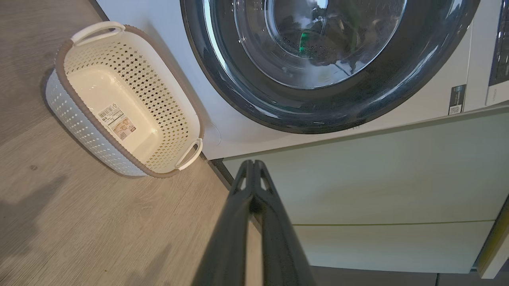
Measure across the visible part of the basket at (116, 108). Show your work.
Physical size ≈ 24.2 cm
Opposite edges: (74, 135), (173, 74)
Apparent size = √((173 − 74)² + (135 − 74)²) = 116 px
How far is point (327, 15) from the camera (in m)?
0.359
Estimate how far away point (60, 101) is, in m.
0.316
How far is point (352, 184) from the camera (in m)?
0.584
